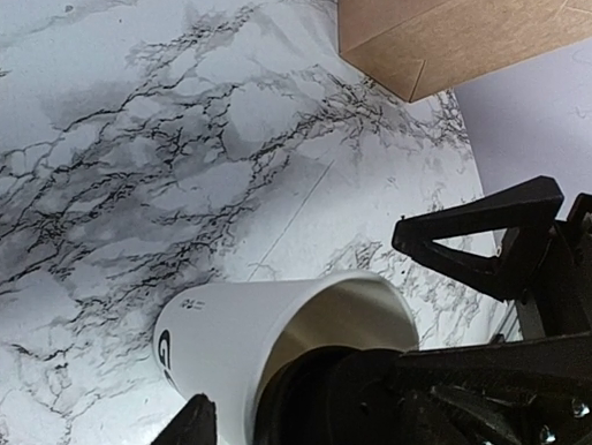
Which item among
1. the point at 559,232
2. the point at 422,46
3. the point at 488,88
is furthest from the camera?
the point at 488,88

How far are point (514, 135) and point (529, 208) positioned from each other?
1.565 feet

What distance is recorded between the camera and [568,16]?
9.37 inches

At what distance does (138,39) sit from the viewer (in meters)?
0.206

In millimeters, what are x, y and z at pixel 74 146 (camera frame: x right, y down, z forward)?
(-114, -38, 176)

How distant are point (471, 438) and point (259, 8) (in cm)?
31.2

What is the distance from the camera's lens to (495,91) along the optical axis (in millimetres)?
535

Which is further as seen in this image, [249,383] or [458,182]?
[458,182]

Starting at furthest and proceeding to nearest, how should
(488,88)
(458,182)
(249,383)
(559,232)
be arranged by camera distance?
(488,88), (458,182), (559,232), (249,383)

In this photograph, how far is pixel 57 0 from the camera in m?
0.170

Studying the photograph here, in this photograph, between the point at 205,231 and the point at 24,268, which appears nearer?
the point at 24,268

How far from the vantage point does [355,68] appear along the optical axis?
355mm

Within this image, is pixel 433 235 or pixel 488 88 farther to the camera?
pixel 488 88

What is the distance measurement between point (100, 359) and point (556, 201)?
225 mm

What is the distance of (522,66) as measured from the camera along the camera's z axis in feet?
1.626

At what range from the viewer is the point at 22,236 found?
6.02 inches

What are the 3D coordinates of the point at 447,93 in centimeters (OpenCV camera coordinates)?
(21.7, -18.3, 50.7)

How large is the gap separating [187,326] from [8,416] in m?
0.103

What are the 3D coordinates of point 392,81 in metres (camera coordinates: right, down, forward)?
(0.098, -0.144, 0.372)

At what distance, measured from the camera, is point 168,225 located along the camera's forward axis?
0.208 metres

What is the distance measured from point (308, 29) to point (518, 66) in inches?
15.23

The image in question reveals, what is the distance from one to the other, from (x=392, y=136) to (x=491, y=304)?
0.307m

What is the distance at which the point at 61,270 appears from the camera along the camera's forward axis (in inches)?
6.46
